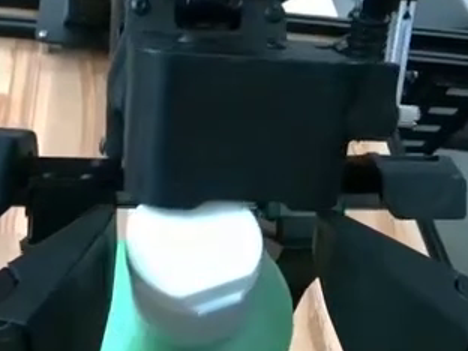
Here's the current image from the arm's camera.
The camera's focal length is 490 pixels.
Vertical direction only, in the image: which way is the bottle seen at (198, 329) from the white cap seen at (195, 248), up or down?
down

Given a 40 mm finger opening, is the white cap seen at (195, 248) too wide? Reply YES or NO.
NO

